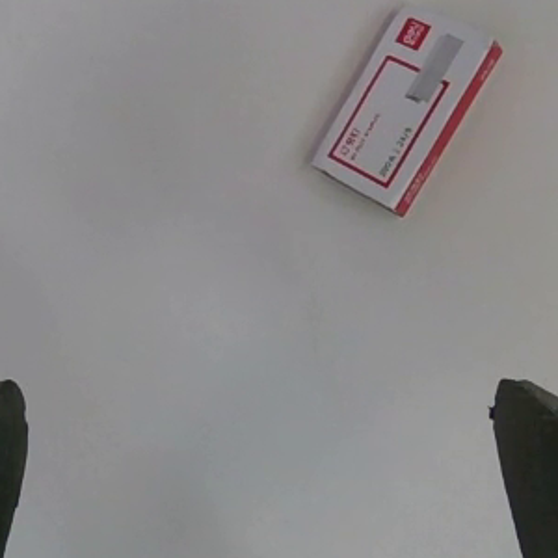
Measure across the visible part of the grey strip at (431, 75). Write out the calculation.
Real span ~ 2.7 cm
Edge pixels: (416, 101), (455, 35)
Span in pixels = sqrt((455 - 416)**2 + (101 - 35)**2) = 77 px
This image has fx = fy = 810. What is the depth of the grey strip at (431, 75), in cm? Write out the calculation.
Depth = focal length * real span / span in pixels = 810 * 2.7 / 77 = 28.4 cm
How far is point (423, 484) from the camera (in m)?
0.282
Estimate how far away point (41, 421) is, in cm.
34.6
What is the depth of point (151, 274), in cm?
33.2
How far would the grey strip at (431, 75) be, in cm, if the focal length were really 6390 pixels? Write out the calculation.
Depth = focal length * real span / span in pixels = 6390 * 2.7 / 77 = 224.1 cm
